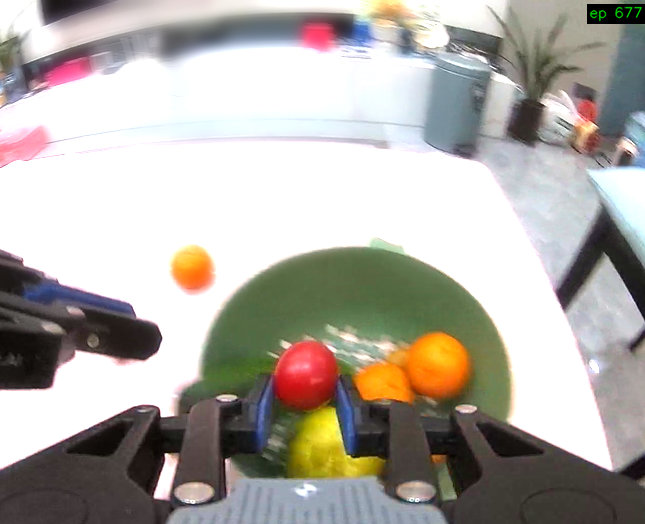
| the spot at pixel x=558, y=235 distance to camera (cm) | 117.4 |
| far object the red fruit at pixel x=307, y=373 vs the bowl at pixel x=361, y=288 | bowl |
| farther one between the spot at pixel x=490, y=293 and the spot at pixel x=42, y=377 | spot at pixel x=490, y=293 |
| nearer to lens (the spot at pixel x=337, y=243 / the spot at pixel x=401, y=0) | spot at pixel x=337, y=243 |
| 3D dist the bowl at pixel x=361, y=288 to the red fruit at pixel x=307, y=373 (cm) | 17.4 |
